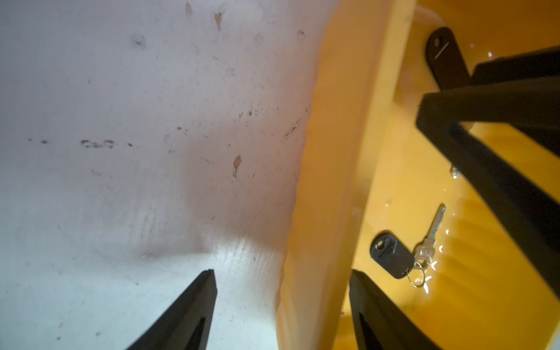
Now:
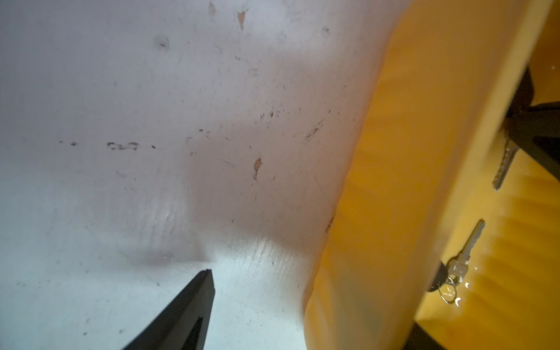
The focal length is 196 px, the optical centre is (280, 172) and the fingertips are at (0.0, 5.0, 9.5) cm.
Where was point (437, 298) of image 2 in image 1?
[407, 284]
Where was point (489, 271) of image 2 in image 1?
[455, 252]
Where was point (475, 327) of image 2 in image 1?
[447, 309]
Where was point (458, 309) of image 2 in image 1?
[428, 293]
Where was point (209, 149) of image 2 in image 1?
[188, 147]
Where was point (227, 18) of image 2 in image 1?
[204, 18]
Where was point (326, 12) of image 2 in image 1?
[301, 16]
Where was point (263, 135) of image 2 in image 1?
[242, 133]
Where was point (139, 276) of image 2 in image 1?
[117, 276]
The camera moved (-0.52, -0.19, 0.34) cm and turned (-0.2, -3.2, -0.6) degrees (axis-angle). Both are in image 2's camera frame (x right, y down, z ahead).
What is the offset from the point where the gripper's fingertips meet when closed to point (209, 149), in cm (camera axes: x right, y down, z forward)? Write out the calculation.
Match in image 1: (188, 147)
Lens distortion: small
Without the rotation = (188, 147) rotated by (0.2, 3.2, 0.6) degrees = (201, 146)
Disparity in x = 201 - 209 = -8 px, too small to triangulate
Depth ≈ 9.4 cm
Right of the camera = (x - centre x) · depth / focal length = (209 - 280) · 9.4 / 196 = -3.4 cm
Down from the camera = (y - centre y) · depth / focal length = (149 - 172) · 9.4 / 196 = -1.1 cm
From the fingertips = (right, down, depth) - fingertips = (-3.4, -1.1, 9.4) - (0.0, 5.0, 9.5) = (-3.4, -6.1, -0.1) cm
Between the fingers? no
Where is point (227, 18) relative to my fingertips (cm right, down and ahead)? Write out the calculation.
Match in image 1: (204, 18)
Lens distortion: small
Without the rotation = (204, 18) rotated by (0.2, 3.2, 0.6) degrees = (218, 19)
Disparity in x = 218 - 227 = -9 px, too small to triangulate
Depth ≈ 8.2 cm
Right of the camera ≈ -2.2 cm
Down from the camera ≈ -6.1 cm
From the fingertips = (right, down, depth) - fingertips = (-2.2, -6.1, 8.2) - (0.0, 5.0, 9.5) = (-2.2, -11.1, -1.3) cm
Between the fingers? no
